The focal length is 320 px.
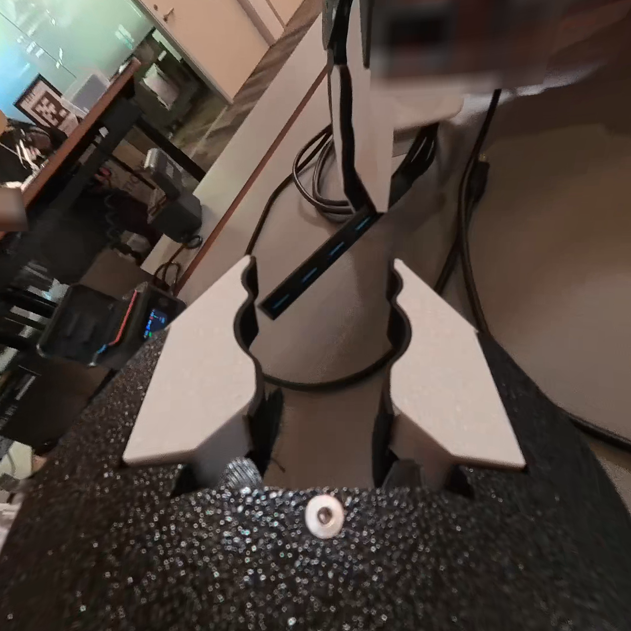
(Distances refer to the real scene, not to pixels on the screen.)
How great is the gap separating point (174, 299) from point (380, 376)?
0.777 ft

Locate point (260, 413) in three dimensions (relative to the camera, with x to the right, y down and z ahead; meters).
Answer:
(-0.035, 0.061, 0.212)

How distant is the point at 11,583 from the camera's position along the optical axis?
0.050 m

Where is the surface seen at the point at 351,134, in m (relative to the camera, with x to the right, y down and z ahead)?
(0.023, -0.114, 0.193)

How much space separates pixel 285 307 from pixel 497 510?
0.120 m

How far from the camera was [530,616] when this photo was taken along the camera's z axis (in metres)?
0.043

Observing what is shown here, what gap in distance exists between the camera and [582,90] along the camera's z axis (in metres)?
0.171

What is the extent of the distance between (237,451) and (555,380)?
123 millimetres

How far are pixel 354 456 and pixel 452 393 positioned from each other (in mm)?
103

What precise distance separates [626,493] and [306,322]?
0.167 metres

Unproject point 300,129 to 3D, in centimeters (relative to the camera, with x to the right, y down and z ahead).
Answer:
(-1.8, -22.7, 37.4)

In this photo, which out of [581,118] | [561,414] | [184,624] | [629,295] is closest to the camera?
[184,624]

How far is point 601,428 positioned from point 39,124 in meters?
2.776

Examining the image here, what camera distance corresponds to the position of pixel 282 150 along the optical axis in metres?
0.379

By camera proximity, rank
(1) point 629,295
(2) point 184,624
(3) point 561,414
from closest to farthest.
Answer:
(2) point 184,624, (3) point 561,414, (1) point 629,295

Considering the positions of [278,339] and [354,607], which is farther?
[278,339]

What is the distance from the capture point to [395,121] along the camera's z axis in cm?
15.4

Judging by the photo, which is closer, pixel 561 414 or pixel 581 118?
pixel 561 414

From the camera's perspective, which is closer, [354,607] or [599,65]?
[354,607]

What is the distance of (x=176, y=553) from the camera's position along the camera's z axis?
4.9 cm

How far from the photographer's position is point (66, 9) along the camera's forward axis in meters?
2.586

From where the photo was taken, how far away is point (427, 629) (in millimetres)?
42

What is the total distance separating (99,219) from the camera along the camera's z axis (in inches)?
54.71
